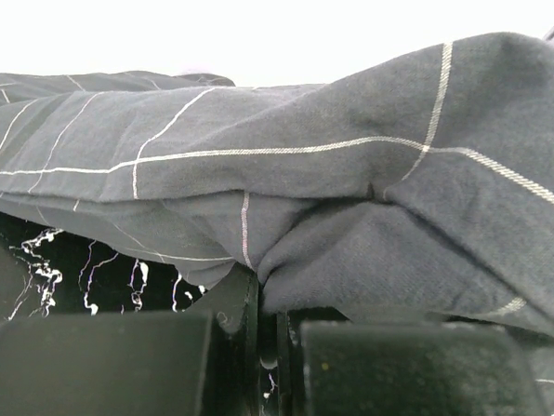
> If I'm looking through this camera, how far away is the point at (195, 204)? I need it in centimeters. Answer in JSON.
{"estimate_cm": 11.4}
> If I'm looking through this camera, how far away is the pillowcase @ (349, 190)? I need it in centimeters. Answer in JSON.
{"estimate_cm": 10.1}
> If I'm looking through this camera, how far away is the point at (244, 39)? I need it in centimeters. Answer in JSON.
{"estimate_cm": 61.7}
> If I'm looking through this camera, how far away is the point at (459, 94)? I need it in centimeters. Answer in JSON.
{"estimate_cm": 8.1}
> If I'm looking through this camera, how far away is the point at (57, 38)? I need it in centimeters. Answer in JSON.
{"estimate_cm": 55.1}
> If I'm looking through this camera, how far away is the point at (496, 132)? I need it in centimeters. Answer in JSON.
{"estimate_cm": 8.0}
